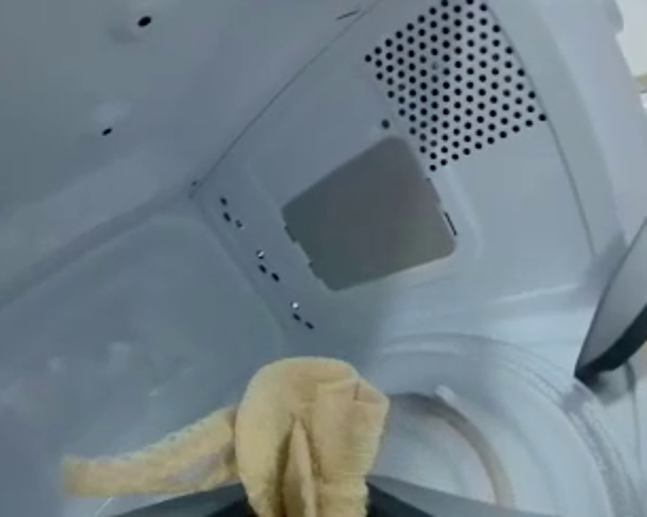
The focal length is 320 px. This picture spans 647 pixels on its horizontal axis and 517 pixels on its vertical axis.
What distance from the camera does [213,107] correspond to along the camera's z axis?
6.82 inches

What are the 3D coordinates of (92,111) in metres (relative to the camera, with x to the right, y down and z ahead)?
(-0.102, -0.071, 0.124)

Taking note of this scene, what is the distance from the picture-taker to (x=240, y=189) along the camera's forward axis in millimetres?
232

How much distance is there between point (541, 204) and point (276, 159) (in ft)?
0.492

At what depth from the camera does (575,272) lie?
0.134m

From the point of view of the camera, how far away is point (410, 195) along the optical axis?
6.62 inches

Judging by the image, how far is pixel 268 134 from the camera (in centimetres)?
19.6

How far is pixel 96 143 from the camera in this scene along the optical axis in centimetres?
14.3

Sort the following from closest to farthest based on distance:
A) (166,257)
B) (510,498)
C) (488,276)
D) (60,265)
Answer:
(510,498) < (488,276) < (60,265) < (166,257)

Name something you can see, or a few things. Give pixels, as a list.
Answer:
- yellow cloth (310, 448)

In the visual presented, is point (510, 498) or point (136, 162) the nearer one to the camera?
point (510, 498)

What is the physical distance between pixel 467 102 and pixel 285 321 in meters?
0.217

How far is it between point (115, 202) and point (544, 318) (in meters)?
0.268

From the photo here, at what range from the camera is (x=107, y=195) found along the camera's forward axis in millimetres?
184

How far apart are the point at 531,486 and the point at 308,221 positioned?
186 mm

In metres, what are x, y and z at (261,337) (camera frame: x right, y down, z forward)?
(-0.056, 0.071, 0.279)

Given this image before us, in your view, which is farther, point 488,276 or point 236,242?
point 236,242

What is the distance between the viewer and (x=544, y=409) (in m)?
0.103
